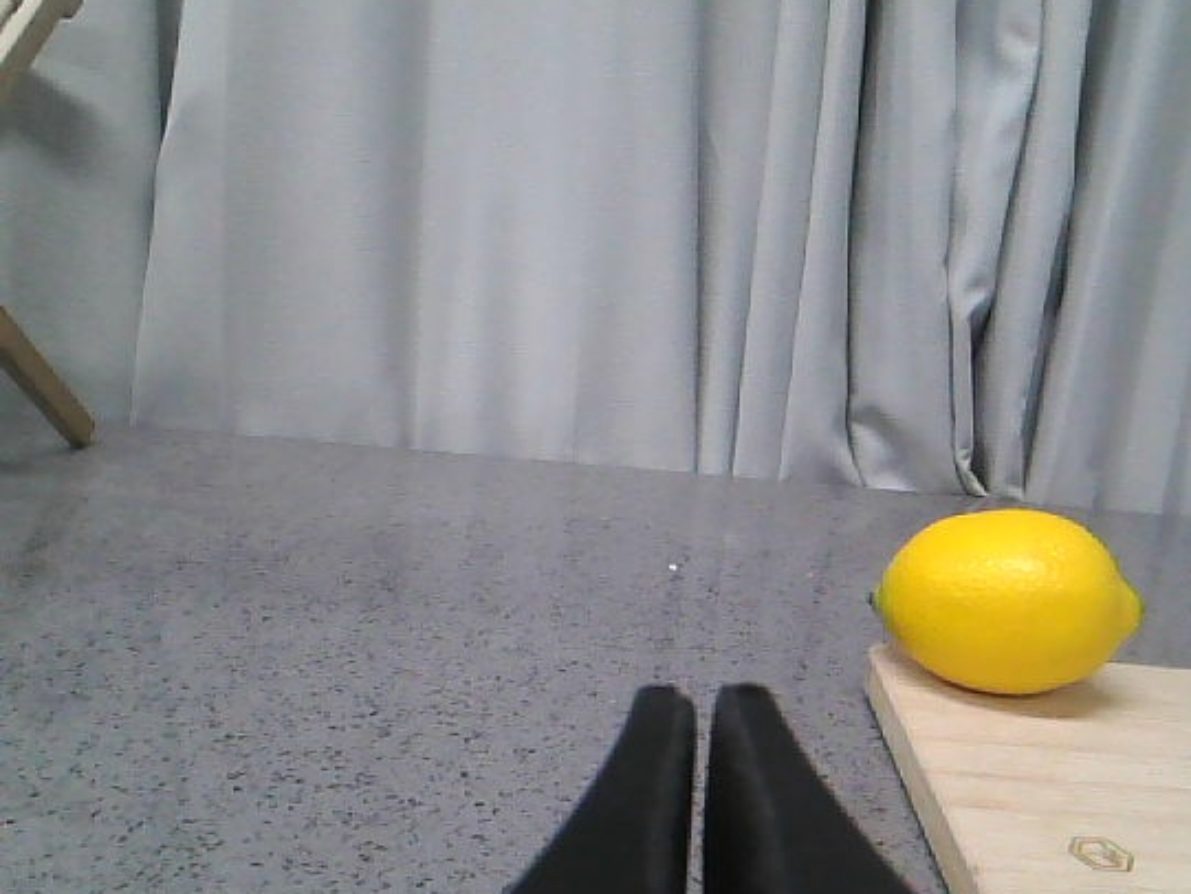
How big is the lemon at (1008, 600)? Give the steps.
Actual size ≈ 7.5 cm
Endpoints: (925, 668), (1090, 536)
Size in the image = √((1090 - 925)² + (668 - 536)²) = 211 px
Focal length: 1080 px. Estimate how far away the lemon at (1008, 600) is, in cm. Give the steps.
Distance from the camera = focal length · actual size / size in the image = 1080 · 7.5 / 211 = 38.4 cm
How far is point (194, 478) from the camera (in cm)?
62.5
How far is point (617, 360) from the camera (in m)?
0.736
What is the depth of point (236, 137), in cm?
68.5
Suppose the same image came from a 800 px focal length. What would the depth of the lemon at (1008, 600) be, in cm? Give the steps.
Distance from the camera = focal length · actual size / size in the image = 800 · 7.5 / 211 = 28.4 cm
